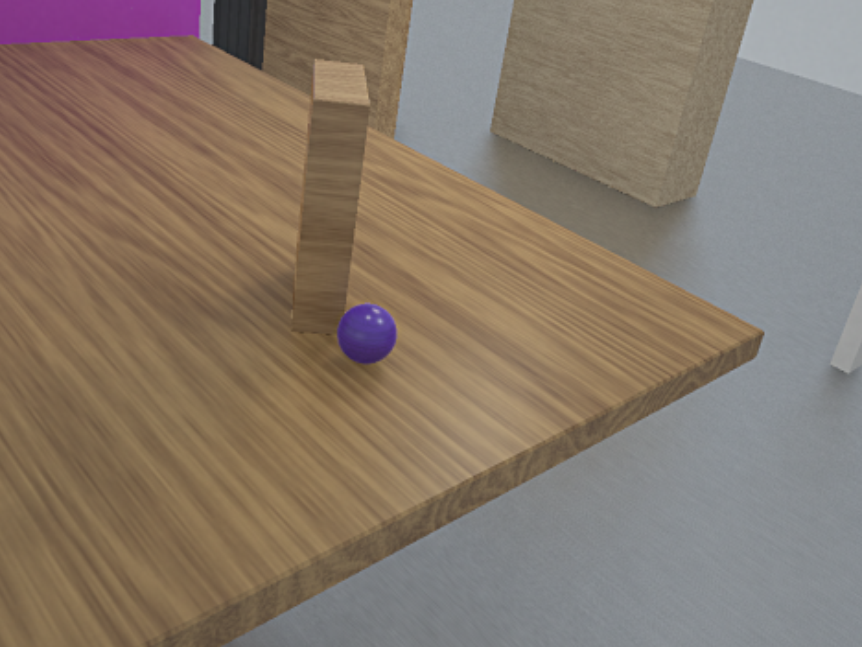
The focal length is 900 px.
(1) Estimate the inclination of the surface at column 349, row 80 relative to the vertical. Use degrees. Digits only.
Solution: 90
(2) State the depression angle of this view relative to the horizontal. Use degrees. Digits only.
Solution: 30
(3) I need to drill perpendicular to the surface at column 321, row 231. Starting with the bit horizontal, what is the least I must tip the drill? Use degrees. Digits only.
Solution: 0
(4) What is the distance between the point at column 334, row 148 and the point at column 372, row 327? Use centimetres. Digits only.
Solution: 12.6
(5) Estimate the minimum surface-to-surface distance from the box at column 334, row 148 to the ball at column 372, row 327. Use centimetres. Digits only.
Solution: 1.2
